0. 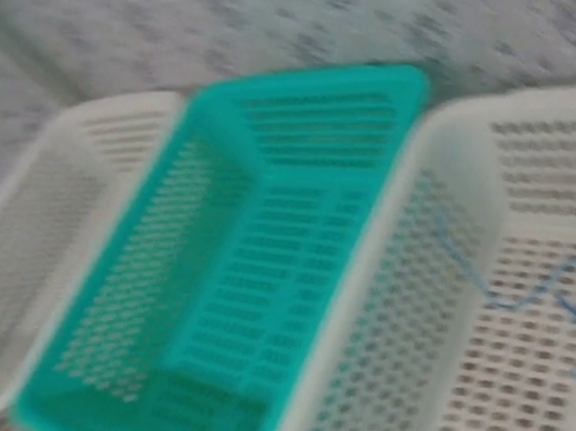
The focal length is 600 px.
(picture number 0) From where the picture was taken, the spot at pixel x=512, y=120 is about 389 millimetres away.
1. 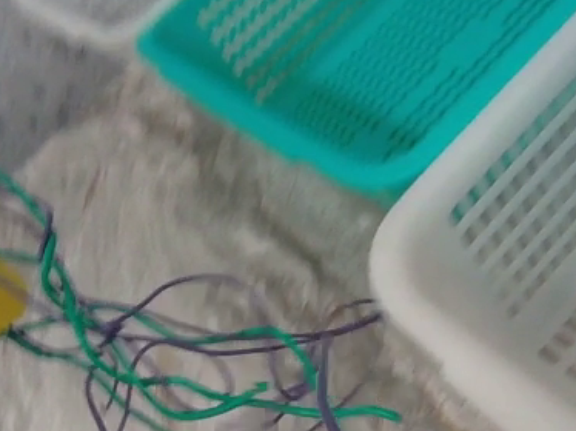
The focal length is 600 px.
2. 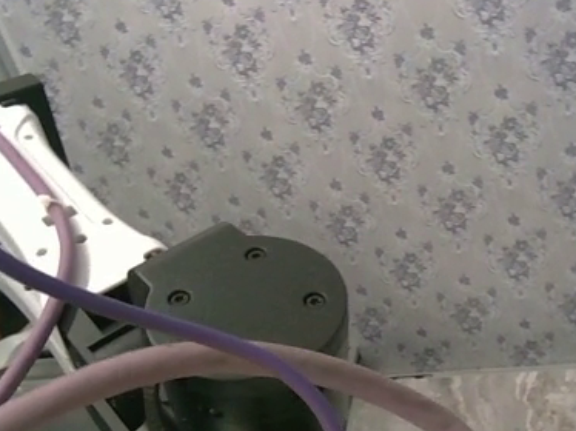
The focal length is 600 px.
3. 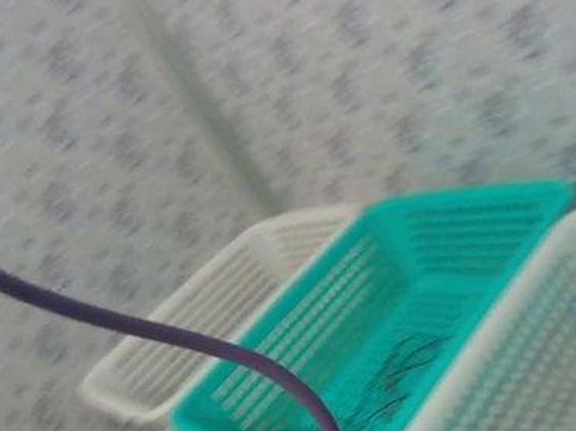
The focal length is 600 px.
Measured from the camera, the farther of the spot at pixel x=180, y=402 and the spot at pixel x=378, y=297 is the spot at pixel x=378, y=297.
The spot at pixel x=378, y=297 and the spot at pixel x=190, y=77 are 412 millimetres apart.
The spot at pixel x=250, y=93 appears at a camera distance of 807 millimetres.
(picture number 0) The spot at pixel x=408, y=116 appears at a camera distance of 430 millimetres.
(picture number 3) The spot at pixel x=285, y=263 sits 894 millimetres from the camera.
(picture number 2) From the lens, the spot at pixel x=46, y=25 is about 640 millimetres away.
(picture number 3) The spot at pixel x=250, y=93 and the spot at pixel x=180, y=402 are 421 millimetres apart.
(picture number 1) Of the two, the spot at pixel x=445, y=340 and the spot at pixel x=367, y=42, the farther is the spot at pixel x=367, y=42.
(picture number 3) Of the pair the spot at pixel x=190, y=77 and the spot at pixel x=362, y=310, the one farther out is the spot at pixel x=190, y=77.
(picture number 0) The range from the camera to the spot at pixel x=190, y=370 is 542 millimetres.
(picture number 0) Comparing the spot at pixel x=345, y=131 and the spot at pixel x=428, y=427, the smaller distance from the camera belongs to the spot at pixel x=428, y=427.
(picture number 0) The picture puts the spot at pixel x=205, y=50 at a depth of 618 millimetres.
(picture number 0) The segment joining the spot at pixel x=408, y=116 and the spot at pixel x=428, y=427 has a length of 217 millimetres.
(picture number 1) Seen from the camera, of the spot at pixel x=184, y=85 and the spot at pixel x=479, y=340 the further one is the spot at pixel x=184, y=85.
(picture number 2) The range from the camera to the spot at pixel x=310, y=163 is 624 millimetres.
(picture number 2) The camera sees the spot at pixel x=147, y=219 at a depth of 707 millimetres.
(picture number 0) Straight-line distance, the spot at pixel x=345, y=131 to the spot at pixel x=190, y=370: 255 millimetres.
